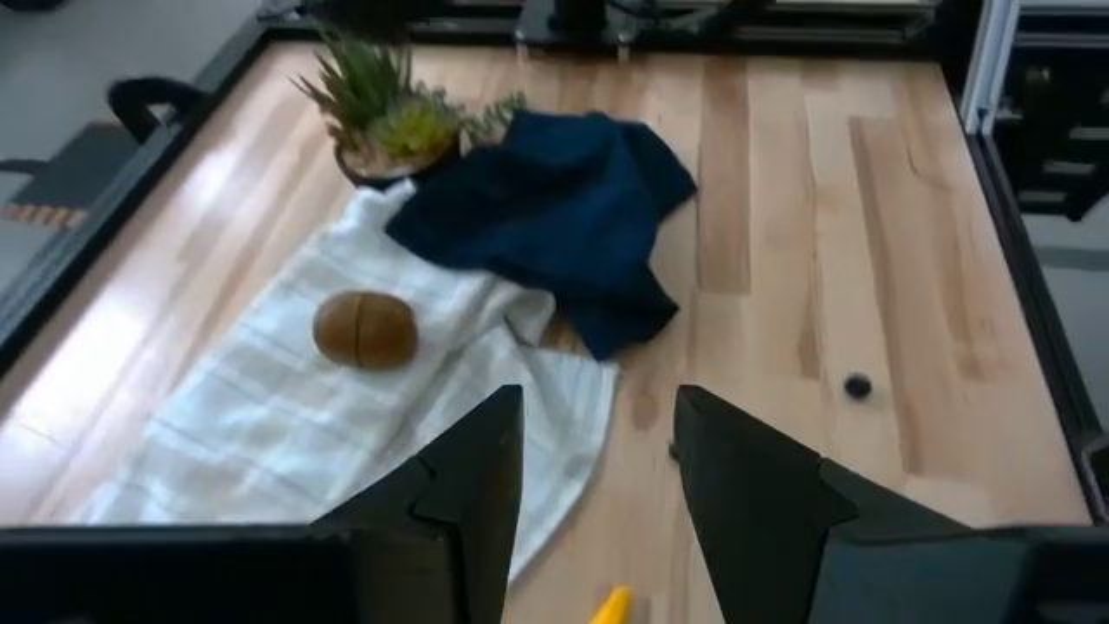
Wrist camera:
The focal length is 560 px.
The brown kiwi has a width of 0.065m.
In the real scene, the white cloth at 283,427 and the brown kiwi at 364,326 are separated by 0.082m, point to point.
